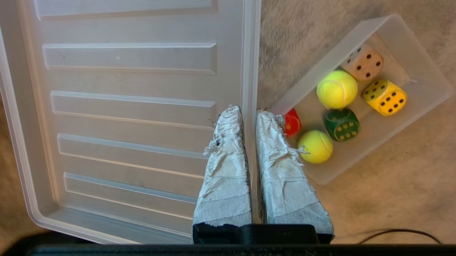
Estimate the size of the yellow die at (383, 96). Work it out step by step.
Physical size: about 6.5 cm
Edges: (369, 85), (400, 109)
Size in pixels = sqrt((400 - 369)^2 + (109 - 85)^2) = 39 px
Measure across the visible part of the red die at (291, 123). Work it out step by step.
Physical size: about 4.2 cm
Edges: (287, 113), (295, 134)
Size in pixels = sqrt((295 - 287)^2 + (134 - 113)^2) = 22 px
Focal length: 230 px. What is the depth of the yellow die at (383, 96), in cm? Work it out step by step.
Distance from the camera = focal length * physical size / size in pixels = 230 * 6.5 / 39 = 38.3 cm
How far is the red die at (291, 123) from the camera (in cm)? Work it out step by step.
Distance from the camera = focal length * physical size / size in pixels = 230 * 4.2 / 22 = 43.9 cm
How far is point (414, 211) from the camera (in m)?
0.593
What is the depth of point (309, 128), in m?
0.471
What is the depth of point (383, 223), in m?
0.618
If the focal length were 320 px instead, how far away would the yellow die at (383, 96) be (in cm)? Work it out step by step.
Distance from the camera = focal length * physical size / size in pixels = 320 * 6.5 / 39 = 53.3 cm
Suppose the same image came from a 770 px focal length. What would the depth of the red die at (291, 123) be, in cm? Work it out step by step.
Distance from the camera = focal length * physical size / size in pixels = 770 * 4.2 / 22 = 147.0 cm
